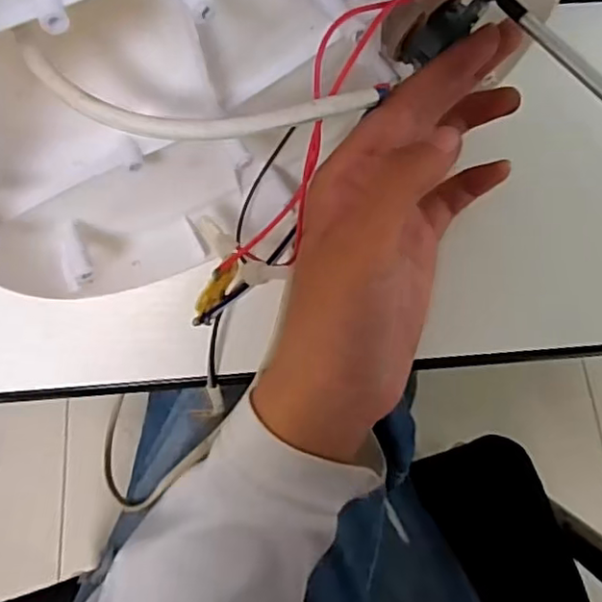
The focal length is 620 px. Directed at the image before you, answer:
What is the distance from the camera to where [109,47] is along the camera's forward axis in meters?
0.21

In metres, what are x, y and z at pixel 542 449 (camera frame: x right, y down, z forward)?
(0.392, 0.224, 1.089)

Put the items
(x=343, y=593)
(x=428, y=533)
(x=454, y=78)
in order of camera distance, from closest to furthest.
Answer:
(x=454, y=78)
(x=343, y=593)
(x=428, y=533)

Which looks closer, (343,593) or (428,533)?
(343,593)

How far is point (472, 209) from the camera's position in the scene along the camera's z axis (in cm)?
28.9

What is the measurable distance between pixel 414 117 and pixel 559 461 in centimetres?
96.5

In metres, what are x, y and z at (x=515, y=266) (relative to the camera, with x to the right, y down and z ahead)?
(0.097, -0.019, 0.285)

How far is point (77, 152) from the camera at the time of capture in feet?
0.67

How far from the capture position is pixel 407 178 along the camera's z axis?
19.2cm

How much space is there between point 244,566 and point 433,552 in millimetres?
274

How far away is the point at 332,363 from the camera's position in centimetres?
20.4

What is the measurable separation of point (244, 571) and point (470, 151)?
198 mm

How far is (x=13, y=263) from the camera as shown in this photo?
21.6 cm

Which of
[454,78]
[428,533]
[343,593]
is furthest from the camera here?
[428,533]

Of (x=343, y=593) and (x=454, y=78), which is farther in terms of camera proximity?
(x=343, y=593)

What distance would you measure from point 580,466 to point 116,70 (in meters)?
1.00

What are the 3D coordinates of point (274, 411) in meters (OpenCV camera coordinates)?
(-0.009, 0.035, 0.225)

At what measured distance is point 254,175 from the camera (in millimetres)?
261

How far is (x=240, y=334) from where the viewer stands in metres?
0.27

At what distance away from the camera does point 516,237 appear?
0.930ft

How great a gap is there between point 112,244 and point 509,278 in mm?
174

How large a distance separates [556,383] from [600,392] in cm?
8.6
